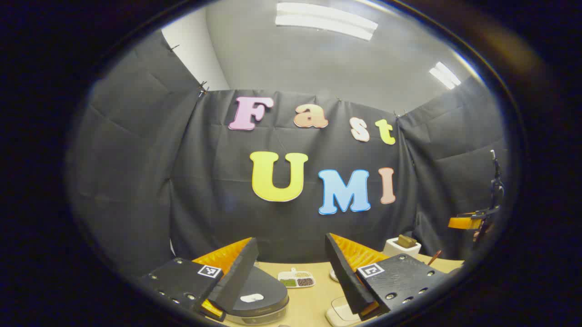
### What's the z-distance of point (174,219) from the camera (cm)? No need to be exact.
60 cm

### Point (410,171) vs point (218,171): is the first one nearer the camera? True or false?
false

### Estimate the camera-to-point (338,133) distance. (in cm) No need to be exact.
104 cm

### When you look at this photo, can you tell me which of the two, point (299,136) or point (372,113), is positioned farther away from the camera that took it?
point (372,113)

